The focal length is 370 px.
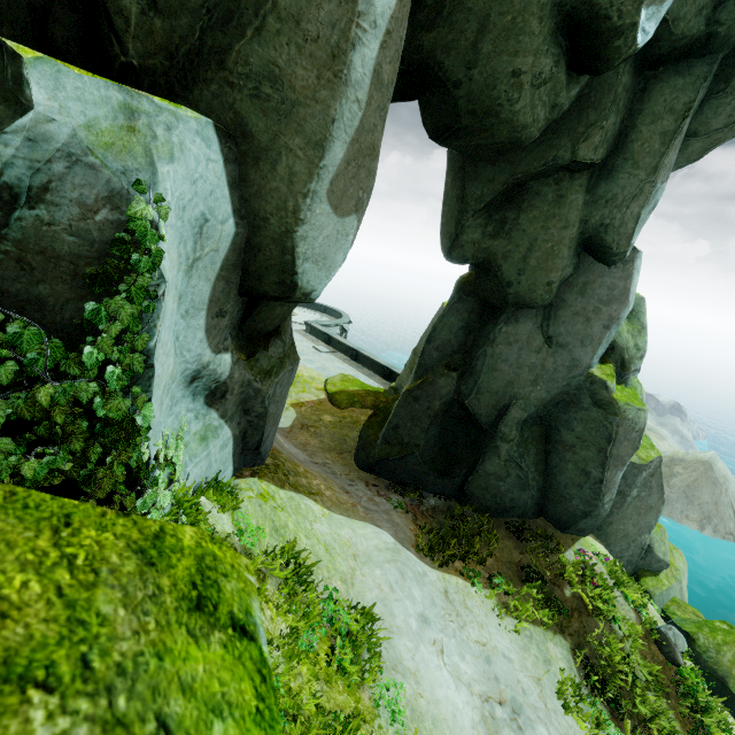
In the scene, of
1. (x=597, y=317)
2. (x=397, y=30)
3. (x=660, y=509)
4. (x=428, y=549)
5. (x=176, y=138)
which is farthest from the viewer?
(x=660, y=509)

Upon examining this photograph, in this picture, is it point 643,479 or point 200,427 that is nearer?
point 200,427

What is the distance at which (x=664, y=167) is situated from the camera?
760 cm

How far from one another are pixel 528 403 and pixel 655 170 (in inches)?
226

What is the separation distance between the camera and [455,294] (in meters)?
10.5

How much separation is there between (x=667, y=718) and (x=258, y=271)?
12184mm

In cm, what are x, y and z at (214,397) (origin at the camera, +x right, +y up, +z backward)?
(-222, -44, -531)

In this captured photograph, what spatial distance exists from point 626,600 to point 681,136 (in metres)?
10.8

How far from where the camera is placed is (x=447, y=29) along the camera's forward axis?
564 centimetres

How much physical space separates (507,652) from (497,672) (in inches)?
25.2

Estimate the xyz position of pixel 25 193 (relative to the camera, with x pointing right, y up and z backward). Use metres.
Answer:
(-2.34, 1.19, -2.52)

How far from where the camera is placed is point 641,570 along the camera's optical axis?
12797mm

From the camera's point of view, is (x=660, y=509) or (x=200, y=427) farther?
(x=660, y=509)

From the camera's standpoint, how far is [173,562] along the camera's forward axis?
0.61m

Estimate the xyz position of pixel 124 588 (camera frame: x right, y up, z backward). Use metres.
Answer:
(-0.35, -0.32, -0.52)

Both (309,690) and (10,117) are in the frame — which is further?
(309,690)

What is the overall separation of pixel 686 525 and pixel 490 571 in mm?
36509

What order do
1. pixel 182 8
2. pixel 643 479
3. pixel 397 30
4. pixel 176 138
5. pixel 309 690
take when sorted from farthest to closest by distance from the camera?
pixel 643 479, pixel 309 690, pixel 397 30, pixel 182 8, pixel 176 138

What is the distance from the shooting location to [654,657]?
28.5 ft

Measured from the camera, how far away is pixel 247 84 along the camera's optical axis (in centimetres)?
366

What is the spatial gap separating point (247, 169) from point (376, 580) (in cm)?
701

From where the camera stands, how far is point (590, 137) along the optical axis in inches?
284

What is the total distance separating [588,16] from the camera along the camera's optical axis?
5.13 m
